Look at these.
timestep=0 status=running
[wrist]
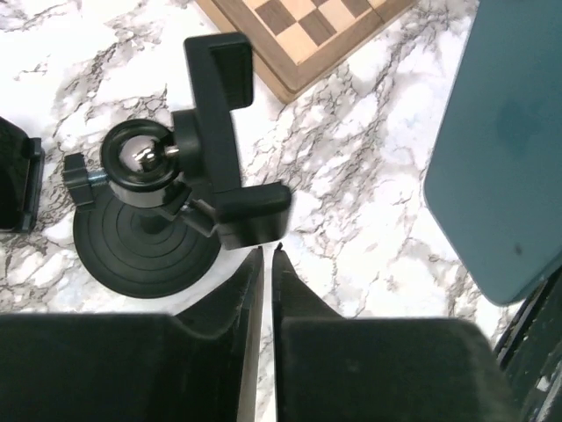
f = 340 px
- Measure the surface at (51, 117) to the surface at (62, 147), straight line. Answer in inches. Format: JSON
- {"result_in": 1.0}
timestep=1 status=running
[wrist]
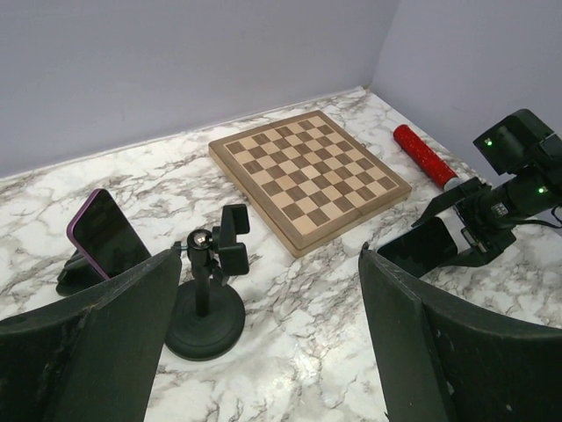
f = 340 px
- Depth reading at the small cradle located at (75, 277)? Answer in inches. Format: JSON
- {"result_in": 17.9}
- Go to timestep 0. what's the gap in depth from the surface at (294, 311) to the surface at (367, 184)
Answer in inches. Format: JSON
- {"result_in": 10.7}
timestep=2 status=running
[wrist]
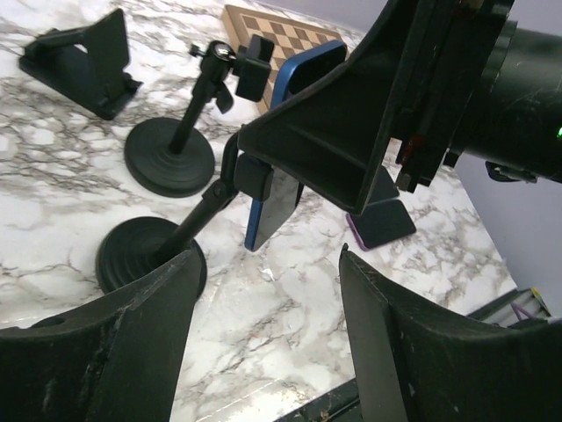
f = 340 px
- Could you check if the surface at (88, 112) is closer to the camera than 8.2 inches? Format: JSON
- {"result": false}
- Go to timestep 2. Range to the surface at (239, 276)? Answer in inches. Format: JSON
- {"result_in": 16.5}
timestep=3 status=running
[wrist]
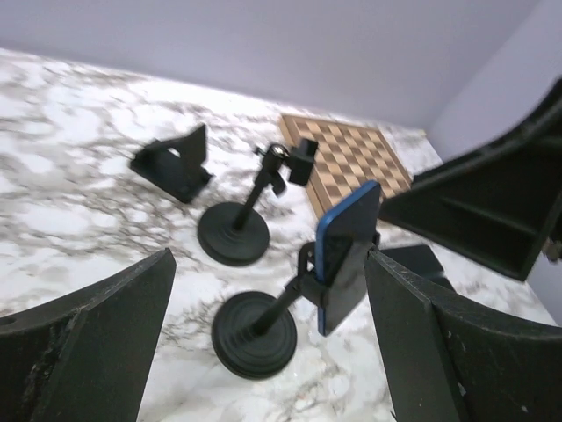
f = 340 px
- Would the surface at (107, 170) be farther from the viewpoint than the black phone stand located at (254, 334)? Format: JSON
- {"result": true}
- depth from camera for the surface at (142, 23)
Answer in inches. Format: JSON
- {"result_in": 24.2}
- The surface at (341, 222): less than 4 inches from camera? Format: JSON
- {"result": false}
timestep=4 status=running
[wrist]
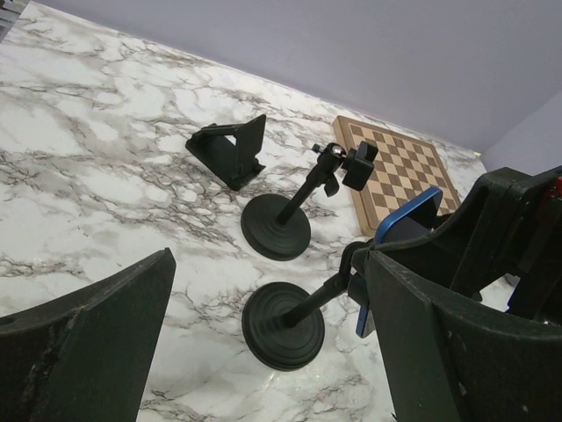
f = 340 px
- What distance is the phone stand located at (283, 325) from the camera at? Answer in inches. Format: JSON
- {"result_in": 17.0}
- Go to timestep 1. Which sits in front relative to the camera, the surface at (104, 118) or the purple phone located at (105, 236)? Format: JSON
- {"result": "purple phone located at (105, 236)"}
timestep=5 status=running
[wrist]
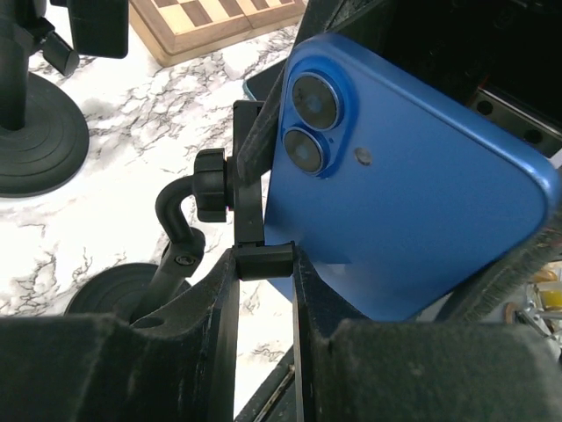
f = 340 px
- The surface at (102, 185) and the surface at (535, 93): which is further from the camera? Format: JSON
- {"result": "surface at (102, 185)"}
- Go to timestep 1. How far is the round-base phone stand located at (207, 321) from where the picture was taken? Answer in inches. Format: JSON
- {"result_in": 17.4}
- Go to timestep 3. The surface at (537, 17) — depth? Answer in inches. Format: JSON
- {"result_in": 31.8}
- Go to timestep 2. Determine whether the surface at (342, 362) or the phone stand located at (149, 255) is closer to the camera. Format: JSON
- {"result": "phone stand located at (149, 255)"}
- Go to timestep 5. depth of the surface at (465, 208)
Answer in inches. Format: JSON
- {"result_in": 3.1}
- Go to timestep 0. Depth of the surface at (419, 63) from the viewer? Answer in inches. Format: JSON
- {"result_in": 16.0}
